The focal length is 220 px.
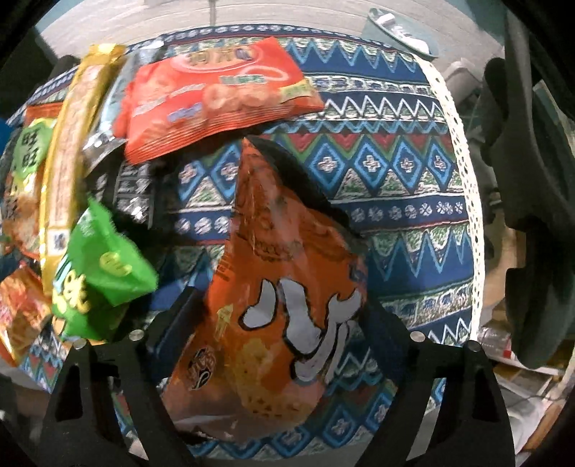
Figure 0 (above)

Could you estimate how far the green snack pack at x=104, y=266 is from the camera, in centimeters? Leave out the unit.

9.2

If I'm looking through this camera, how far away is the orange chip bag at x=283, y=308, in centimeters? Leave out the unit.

8.0

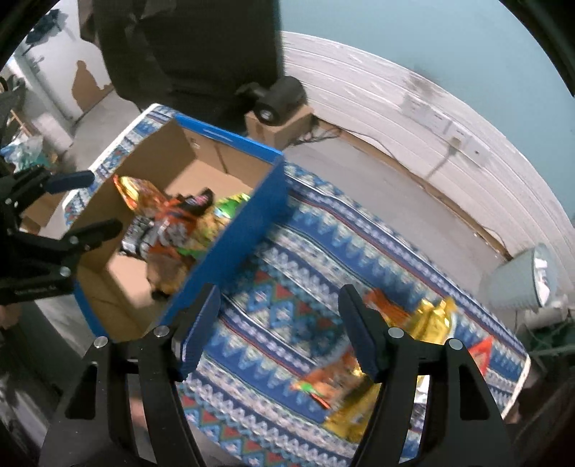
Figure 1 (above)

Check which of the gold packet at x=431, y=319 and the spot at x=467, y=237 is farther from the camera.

spot at x=467, y=237

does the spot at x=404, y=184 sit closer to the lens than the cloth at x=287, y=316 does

no

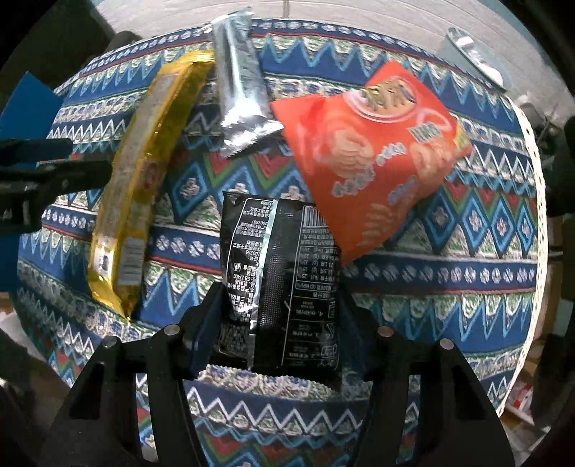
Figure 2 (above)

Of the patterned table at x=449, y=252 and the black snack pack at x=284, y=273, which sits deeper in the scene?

patterned table

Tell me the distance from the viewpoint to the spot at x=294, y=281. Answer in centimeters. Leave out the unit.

9.8

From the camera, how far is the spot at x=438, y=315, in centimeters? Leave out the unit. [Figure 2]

12.3

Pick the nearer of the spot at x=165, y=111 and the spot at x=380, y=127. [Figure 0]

spot at x=165, y=111

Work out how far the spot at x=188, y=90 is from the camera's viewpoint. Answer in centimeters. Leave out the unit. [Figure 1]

54.6

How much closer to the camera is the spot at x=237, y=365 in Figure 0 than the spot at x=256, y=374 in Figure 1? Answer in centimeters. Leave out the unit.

16.5

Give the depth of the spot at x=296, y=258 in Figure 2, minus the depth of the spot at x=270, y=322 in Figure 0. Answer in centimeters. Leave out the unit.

2.1

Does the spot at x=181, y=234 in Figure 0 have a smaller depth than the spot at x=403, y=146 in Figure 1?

yes

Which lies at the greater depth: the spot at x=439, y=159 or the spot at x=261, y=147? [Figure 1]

spot at x=439, y=159

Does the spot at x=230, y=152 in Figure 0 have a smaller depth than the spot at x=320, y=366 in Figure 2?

no

